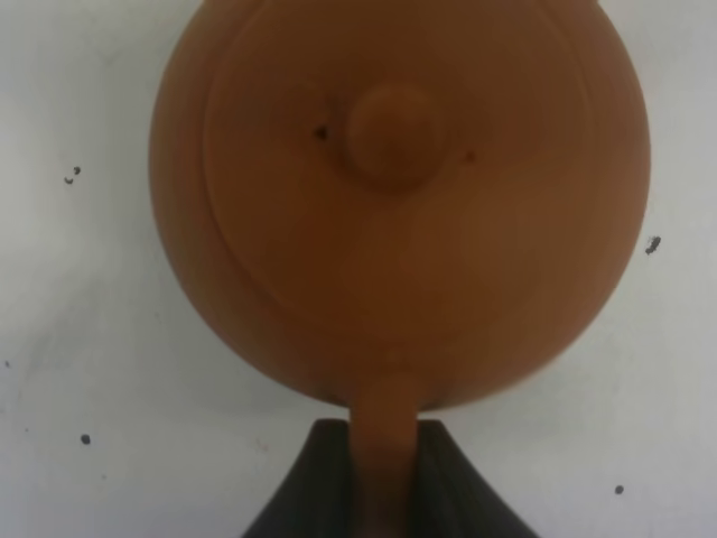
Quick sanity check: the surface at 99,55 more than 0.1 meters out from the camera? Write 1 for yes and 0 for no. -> 1
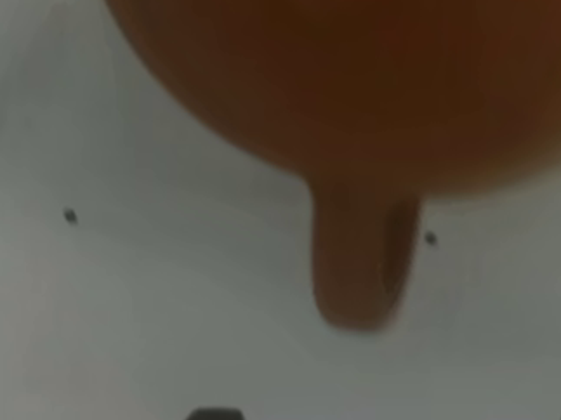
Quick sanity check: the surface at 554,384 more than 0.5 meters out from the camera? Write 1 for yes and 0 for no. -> 0
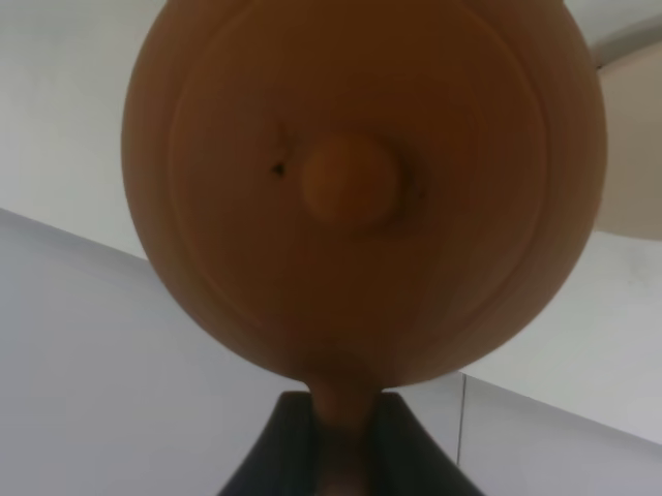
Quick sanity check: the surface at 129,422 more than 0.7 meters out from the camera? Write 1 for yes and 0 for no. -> 0
